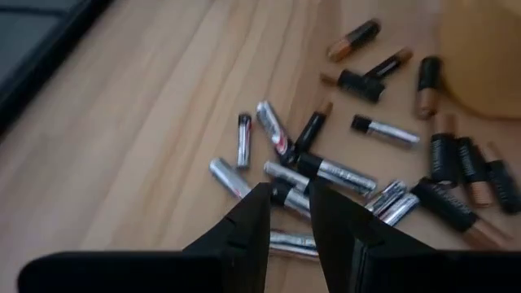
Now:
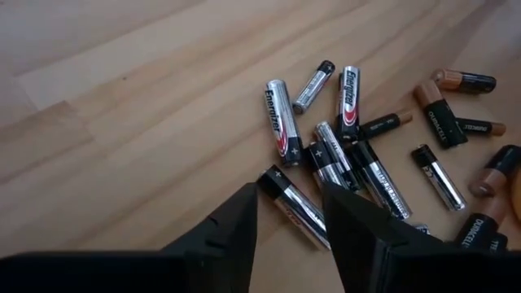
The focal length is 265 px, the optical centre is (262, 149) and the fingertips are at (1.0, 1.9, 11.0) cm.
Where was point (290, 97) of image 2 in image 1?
[231, 164]
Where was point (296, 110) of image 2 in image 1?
[242, 169]
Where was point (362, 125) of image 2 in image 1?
[296, 141]
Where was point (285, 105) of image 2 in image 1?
[230, 174]
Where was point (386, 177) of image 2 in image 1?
[338, 166]
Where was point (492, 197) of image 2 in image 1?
[436, 113]
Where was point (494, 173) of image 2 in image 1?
[425, 93]
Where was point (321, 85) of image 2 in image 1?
[248, 135]
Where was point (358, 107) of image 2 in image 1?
[285, 129]
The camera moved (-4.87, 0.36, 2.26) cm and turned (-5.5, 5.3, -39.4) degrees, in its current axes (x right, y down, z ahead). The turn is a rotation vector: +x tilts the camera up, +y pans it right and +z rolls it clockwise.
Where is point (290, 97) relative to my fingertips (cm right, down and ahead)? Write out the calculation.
Match in image 1: (231, 164)
Lens distortion: small
With the camera's turn undone = (231, 164) rotated by (5.5, -5.3, 39.4) degrees = (214, 109)
Shift in x = 214 - 290 = -76 px
Pixels from centre = 214 - 262 = -48 px
Depth = (focal length * move right - pixels from centre * move ahead) / shift = (265 * (-4.87) - (-48) * 2.26) / (-76) = (-1290.55 - (-108.48)) / (-76) = -1182.07 / (-76) = 15.6 cm
Right of the camera = (x - centre x) * depth / focal length = (290 - 262) * 15.6 / 265 = 1.6 cm
Down from the camera = (y - centre y) * depth / focal length = (97 - 149) * 15.6 / 265 = -3.1 cm
From the fingertips = (right, down, depth) - fingertips = (1.6, -3.1, 15.6) - (1.0, 1.9, 11.0) = (0.6, -5.0, 4.6) cm
Would closing now pinch that exact spot? no
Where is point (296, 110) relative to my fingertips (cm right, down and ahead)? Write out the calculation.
Match in image 1: (242, 169)
Lens distortion: small
With the camera's turn undone = (242, 169) rotated by (5.5, -5.3, 39.4) degrees = (219, 120)
Shift in x = 219 - 296 = -77 px
Pixels from centre = 219 - 262 = -43 px
Depth = (focal length * move right - pixels from centre * move ahead) / shift = (265 * (-4.87) - (-43) * 2.26) / (-77) = (-1290.55 - (-97.18)) / (-77) = -1193.37 / (-77) = 15.5 cm
Right of the camera = (x - centre x) * depth / focal length = (296 - 262) * 15.5 / 265 = 2.0 cm
Down from the camera = (y - centre y) * depth / focal length = (110 - 149) * 15.5 / 265 = -2.3 cm
From the fingertips = (right, down, depth) - fingertips = (2.0, -2.3, 15.5) - (1.0, 1.9, 11.0) = (1.0, -4.2, 4.5) cm
Would closing now pinch that exact spot? no
